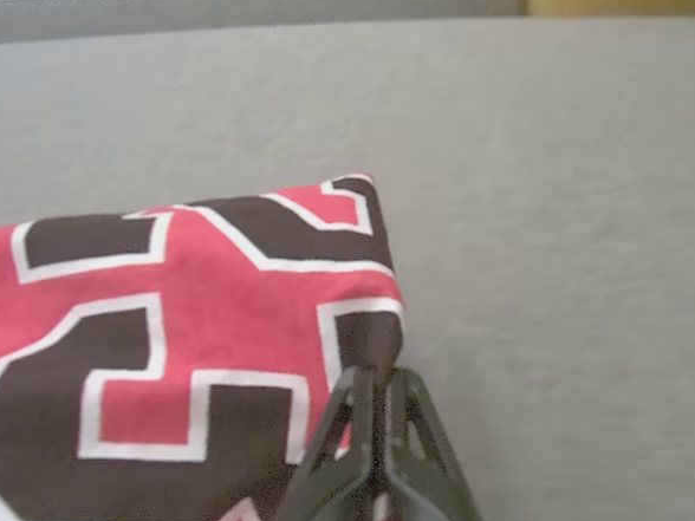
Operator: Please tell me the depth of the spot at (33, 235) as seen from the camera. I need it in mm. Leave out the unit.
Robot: 154
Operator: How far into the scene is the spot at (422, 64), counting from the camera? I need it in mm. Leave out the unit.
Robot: 252
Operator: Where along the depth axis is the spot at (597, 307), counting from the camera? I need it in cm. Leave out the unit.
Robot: 16.1
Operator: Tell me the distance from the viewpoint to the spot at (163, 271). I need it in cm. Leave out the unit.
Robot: 14.4
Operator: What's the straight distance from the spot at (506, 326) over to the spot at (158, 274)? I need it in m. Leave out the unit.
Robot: 0.092
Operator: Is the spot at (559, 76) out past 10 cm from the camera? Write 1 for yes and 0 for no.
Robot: 1
